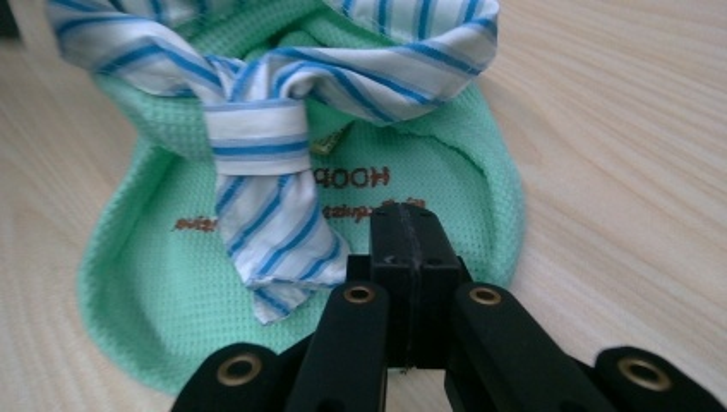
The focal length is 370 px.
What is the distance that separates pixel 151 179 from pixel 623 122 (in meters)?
0.190

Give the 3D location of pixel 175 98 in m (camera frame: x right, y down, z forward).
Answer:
(-0.046, -0.026, 0.091)

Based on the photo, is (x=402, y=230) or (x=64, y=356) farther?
(x=64, y=356)

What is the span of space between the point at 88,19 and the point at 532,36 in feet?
0.594

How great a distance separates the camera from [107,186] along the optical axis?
0.536 ft

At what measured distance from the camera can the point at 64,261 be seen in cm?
14.8

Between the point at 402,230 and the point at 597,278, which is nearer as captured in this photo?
the point at 402,230

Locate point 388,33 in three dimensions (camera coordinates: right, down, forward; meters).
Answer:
(0.010, -0.068, 0.147)

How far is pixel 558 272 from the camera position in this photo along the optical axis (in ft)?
0.426

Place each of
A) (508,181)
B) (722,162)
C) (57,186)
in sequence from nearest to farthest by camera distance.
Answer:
(508,181)
(722,162)
(57,186)

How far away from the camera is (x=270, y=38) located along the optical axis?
0.163m

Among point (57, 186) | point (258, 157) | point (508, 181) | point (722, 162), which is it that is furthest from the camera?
point (57, 186)

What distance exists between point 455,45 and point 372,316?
0.067 m

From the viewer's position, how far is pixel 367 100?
119mm

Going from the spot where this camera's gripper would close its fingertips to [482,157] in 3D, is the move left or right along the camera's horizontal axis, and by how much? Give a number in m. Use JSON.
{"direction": "right", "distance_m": 0.032}

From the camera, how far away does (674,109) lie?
0.514 ft

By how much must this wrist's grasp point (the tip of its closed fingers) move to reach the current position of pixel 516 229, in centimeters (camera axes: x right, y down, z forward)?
(3.9, 0.1, 0.4)

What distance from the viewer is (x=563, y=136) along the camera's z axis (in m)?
0.155

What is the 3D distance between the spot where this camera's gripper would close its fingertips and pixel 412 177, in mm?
31

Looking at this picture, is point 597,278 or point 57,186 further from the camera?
point 57,186

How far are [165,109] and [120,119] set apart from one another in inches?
4.54

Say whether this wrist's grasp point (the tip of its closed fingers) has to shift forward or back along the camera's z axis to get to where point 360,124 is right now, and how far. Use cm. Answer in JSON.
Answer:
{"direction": "forward", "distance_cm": 4.6}

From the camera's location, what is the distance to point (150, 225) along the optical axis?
136 mm

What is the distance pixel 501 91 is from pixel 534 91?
14 millimetres

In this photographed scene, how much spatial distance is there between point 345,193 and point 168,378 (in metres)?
0.078

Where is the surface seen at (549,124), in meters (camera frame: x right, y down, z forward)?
(0.080, -0.035, 0.158)

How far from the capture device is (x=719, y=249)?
0.422ft
